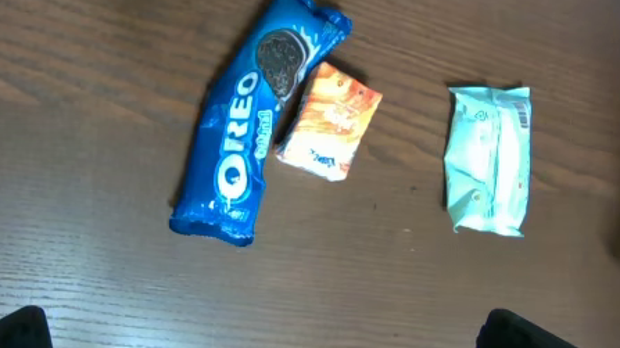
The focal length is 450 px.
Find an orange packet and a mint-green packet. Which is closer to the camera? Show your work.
Orange packet: at (339, 103), depth ≈ 31.4 cm
Mint-green packet: at (487, 147), depth ≈ 35.9 cm
Depths: 31.4 < 35.9
Answer: orange packet
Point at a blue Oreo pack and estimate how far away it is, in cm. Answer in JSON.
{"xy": [300, 32], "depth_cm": 30.2}
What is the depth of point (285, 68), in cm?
29.9
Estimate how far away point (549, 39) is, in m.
0.40
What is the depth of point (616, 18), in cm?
42.2
